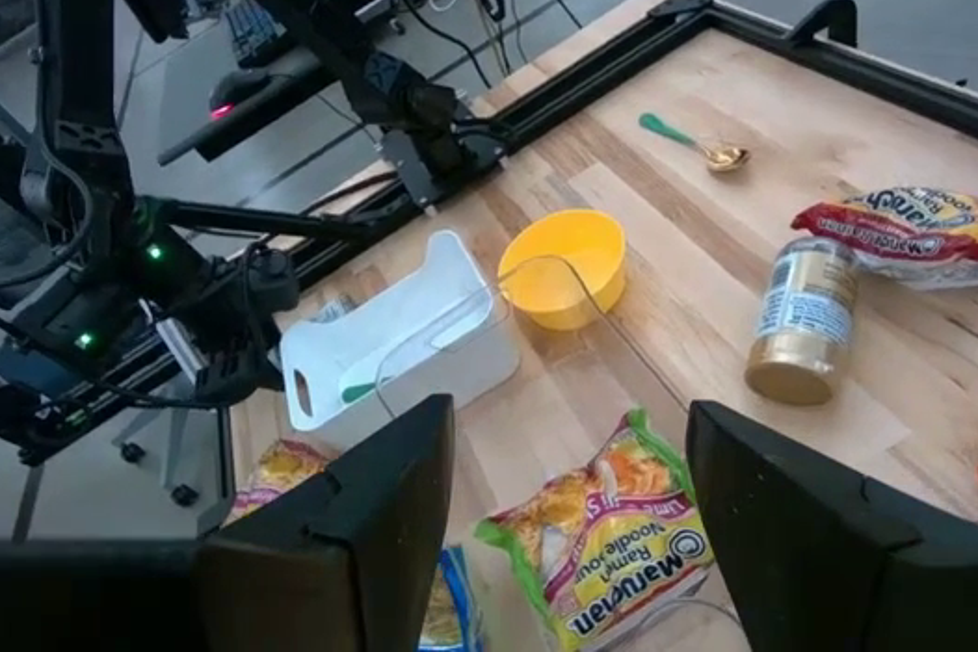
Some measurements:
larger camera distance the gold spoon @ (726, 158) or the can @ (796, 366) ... the gold spoon
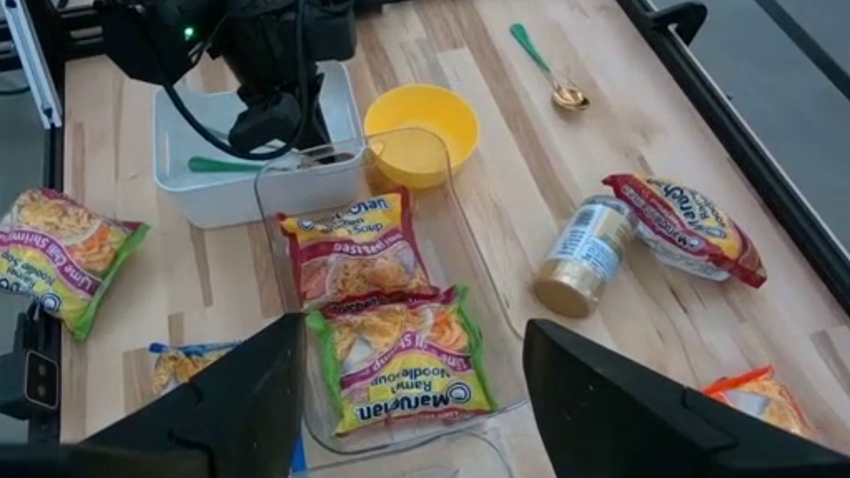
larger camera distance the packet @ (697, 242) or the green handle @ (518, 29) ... the green handle
